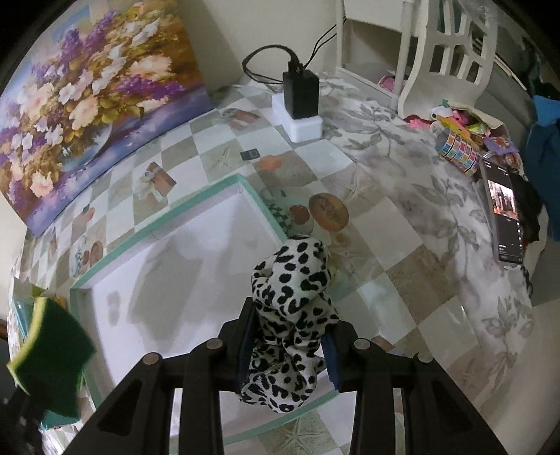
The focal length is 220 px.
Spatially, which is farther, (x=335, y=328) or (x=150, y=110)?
(x=150, y=110)

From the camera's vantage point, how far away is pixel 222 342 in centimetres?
7.5

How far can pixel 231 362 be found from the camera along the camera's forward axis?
69 mm

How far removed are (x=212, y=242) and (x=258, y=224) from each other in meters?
0.05

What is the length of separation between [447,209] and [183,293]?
33.4 cm

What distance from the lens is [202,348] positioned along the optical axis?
71mm

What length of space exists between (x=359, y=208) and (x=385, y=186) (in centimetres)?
5.2

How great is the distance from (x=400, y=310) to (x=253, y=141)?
0.29 meters

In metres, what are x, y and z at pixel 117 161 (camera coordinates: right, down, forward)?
(-0.345, -0.178, 0.321)

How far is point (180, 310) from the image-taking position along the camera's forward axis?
194mm

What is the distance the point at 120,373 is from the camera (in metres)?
0.17

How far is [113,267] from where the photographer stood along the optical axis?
214 millimetres

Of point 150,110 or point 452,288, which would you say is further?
point 150,110

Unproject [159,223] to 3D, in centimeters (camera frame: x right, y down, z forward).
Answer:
(-14.2, -2.6, 21.6)

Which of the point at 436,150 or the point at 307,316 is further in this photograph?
the point at 436,150

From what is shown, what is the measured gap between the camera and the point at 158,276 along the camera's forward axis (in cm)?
21.0

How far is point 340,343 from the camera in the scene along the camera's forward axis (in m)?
0.08
